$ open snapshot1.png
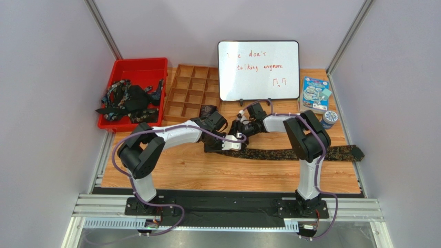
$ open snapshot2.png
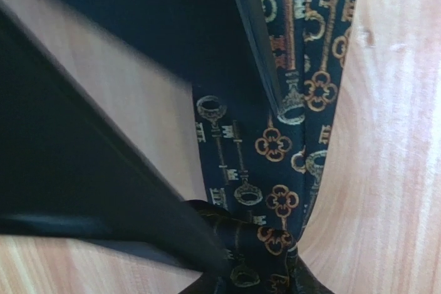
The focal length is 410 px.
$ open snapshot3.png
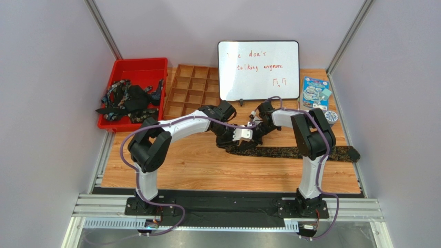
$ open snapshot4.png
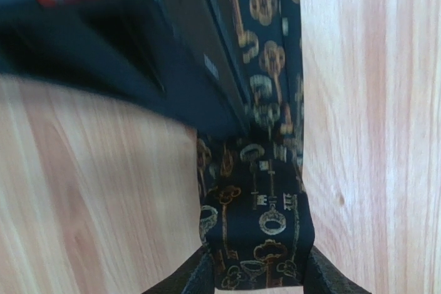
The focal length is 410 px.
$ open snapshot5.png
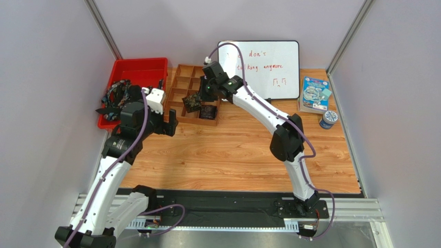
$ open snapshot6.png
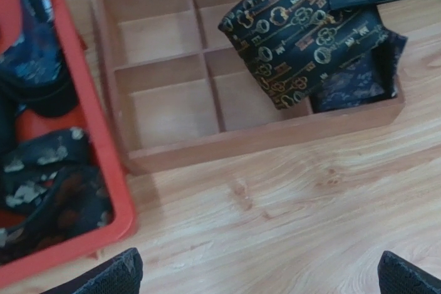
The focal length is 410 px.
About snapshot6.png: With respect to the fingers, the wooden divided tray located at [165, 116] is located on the left.
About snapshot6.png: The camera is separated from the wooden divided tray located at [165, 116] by four hundred seventeen millimetres.
